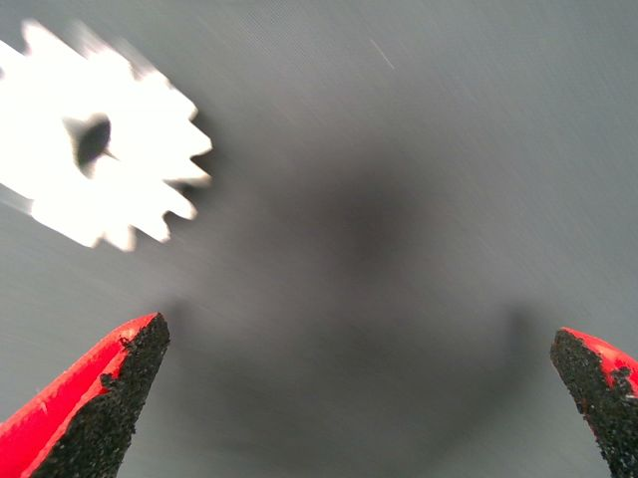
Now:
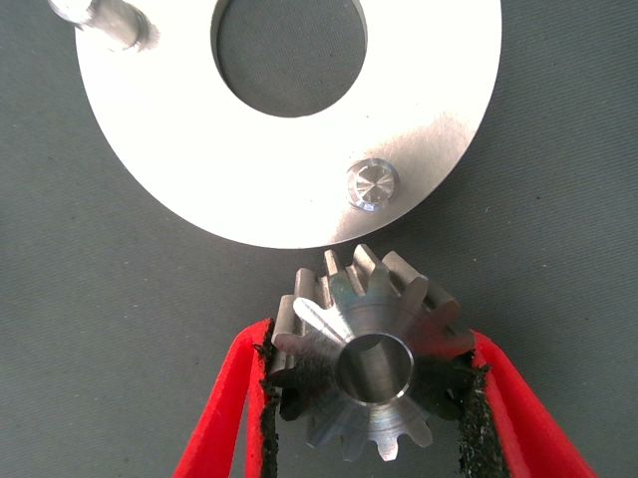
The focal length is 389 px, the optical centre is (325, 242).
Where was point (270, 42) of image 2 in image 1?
out of view
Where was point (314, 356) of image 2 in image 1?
moved
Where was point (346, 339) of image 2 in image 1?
moved
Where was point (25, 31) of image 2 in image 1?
out of view
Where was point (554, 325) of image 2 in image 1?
[468, 167]
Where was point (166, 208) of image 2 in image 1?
out of view
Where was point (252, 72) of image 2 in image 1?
out of view
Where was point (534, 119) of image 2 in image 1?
out of view
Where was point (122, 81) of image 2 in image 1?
out of view
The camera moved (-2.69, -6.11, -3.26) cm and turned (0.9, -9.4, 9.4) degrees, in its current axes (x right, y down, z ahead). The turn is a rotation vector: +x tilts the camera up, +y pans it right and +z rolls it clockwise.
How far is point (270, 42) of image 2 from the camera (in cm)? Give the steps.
In image 1: out of view, so can't triangulate
Depth ≈ 12.8 cm
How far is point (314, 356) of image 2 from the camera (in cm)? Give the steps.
In image 1: it moved, so can't triangulate
Depth ≈ 7.8 cm
